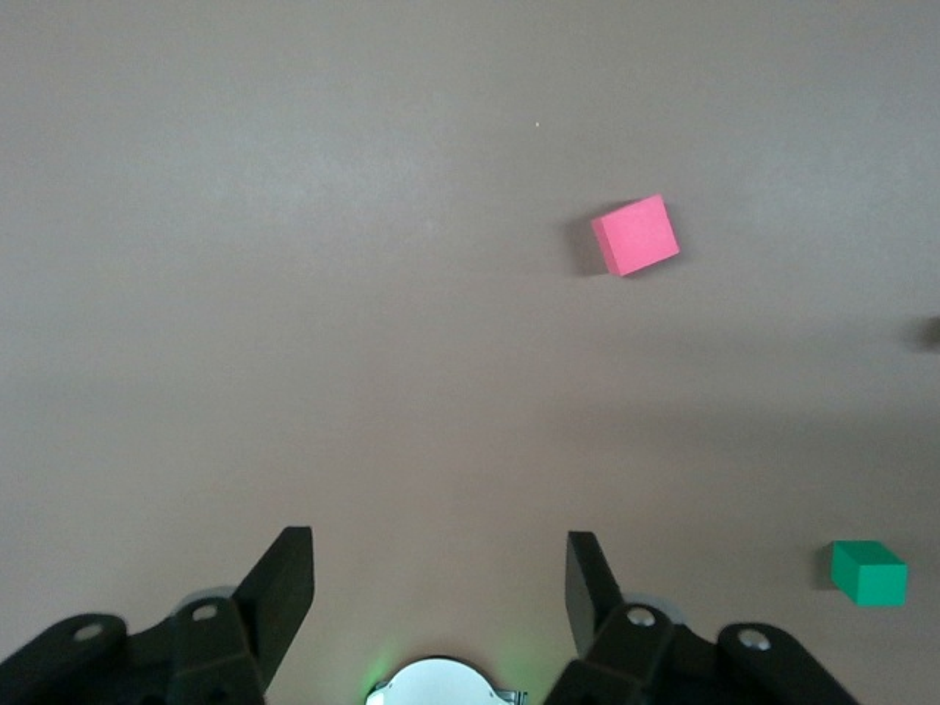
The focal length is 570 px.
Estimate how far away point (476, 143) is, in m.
0.585
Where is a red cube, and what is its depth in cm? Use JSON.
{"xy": [638, 235], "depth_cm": 53.9}
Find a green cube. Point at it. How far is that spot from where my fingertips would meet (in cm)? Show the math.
Where the fingertips would meet: pixel (438, 574), depth ≈ 16.4 cm
Green cube: pixel (870, 573), depth ≈ 60.5 cm
Ahead = object depth - fingertip depth = 60.5 - 16.4 = 44.1 cm
Right of the fingertips ≈ 43.4 cm
Down from the fingertips ≈ 16.8 cm
Distance = √(ahead² + right² + down²) = √(44.1² + 43.4² + 16.8²) = 64.1 cm
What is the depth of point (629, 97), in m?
0.569
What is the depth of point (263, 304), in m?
0.630
